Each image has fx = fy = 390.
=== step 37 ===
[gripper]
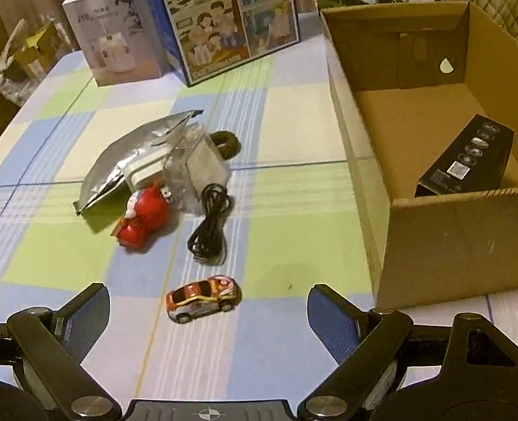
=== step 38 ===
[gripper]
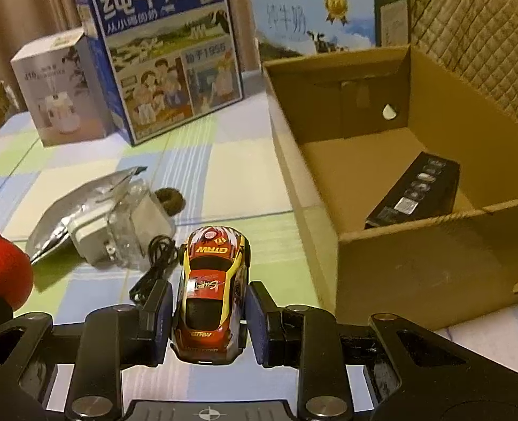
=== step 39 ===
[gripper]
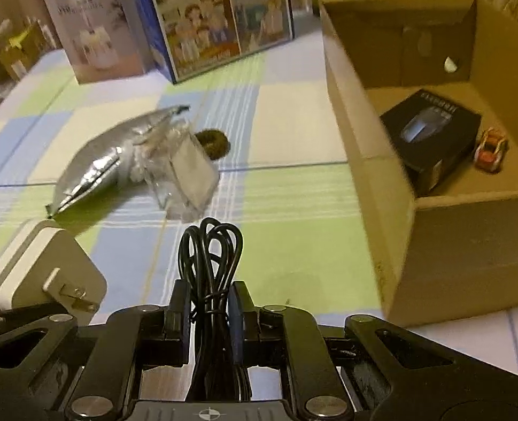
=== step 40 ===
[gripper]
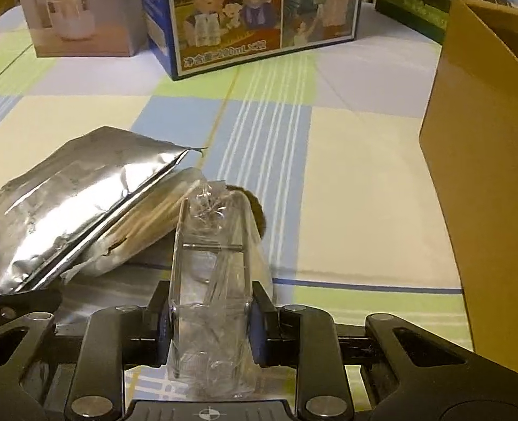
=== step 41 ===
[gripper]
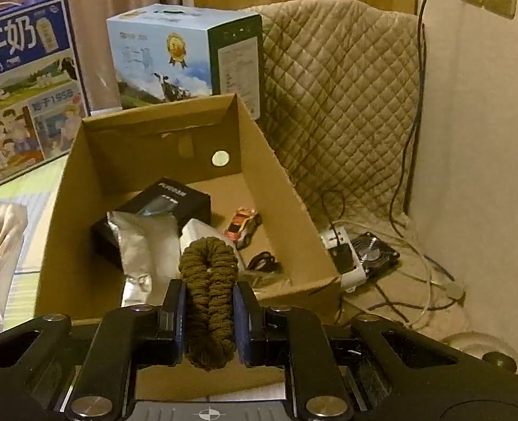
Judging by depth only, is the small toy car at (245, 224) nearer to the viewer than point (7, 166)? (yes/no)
yes
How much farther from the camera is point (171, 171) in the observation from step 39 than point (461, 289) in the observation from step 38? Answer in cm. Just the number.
8.4
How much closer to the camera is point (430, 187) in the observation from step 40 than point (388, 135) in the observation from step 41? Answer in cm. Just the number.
60.9
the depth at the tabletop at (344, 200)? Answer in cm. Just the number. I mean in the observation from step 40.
27.6
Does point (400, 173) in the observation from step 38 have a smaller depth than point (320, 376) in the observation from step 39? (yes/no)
no
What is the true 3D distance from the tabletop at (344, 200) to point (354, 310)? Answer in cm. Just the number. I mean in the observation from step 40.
8.4
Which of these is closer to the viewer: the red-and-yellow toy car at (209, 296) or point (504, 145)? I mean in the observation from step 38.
red-and-yellow toy car at (209, 296)
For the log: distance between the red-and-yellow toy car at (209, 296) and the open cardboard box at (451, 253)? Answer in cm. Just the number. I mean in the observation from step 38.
18.6
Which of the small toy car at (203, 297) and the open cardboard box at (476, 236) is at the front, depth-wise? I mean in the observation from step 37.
open cardboard box
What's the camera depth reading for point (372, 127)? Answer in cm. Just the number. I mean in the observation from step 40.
33.0
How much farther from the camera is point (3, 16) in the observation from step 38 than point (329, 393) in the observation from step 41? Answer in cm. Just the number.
130.8
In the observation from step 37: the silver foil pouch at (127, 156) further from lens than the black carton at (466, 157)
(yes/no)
yes
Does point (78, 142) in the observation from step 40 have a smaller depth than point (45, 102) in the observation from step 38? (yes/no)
yes
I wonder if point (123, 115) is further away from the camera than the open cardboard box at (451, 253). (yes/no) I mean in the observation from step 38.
yes
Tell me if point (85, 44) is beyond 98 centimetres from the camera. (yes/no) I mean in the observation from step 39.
no
